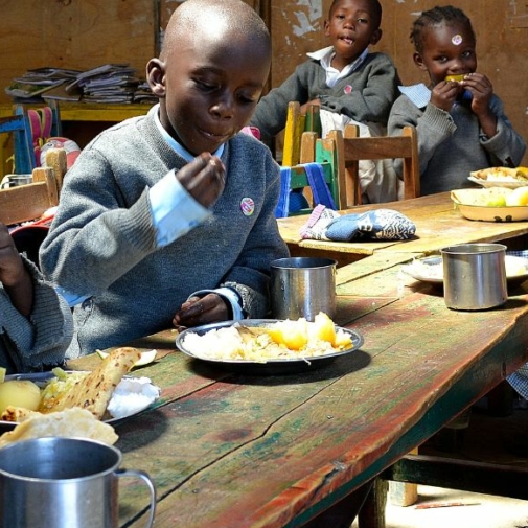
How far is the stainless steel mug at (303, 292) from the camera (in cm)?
202.5
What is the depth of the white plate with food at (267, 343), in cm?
176.2
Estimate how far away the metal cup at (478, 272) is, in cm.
214.3
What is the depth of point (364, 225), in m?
3.162
